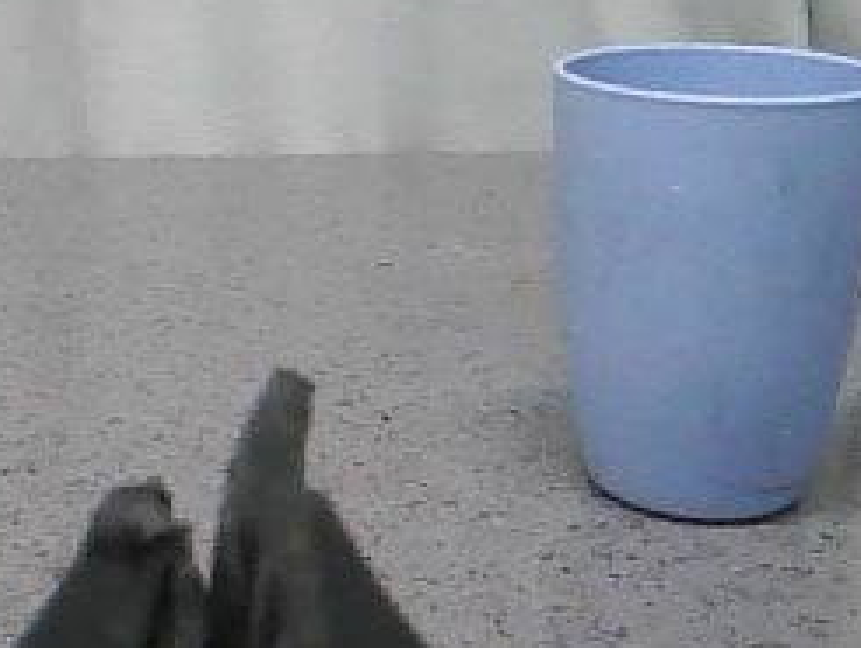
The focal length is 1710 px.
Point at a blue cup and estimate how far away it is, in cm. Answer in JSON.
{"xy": [719, 281], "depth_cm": 38.6}
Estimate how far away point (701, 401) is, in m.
0.398
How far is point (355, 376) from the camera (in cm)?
51.4
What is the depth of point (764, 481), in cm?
40.8
